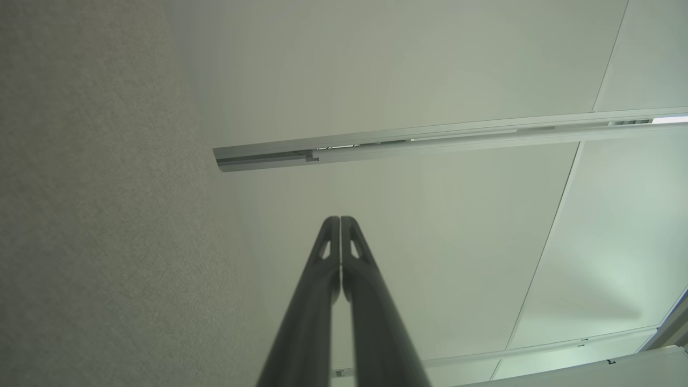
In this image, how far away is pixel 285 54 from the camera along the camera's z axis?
1.912 feet

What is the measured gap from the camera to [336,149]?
715 mm

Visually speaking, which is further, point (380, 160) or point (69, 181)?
point (380, 160)

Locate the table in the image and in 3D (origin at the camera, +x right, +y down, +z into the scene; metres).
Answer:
(80, 214), at (-0.166, 0.007, 0.156)

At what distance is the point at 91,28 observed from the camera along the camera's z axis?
0.582 feet

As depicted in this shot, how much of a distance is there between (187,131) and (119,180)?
0.142 m

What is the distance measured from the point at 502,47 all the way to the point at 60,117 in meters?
0.782

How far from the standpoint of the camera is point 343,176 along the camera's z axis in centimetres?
75.4

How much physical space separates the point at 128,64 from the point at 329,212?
620mm

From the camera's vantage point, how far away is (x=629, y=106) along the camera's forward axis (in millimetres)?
703

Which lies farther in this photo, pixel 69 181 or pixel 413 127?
pixel 413 127

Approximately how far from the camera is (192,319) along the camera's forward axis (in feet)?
0.859

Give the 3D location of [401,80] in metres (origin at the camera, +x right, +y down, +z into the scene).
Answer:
(0.132, -0.297, 0.632)

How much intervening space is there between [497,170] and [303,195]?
574mm

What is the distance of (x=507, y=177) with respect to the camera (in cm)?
78.7

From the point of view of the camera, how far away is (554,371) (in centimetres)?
134.2

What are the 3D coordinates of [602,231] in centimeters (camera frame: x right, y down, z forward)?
(91.0, 10.2, 91.1)

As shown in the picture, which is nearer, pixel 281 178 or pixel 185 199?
pixel 185 199
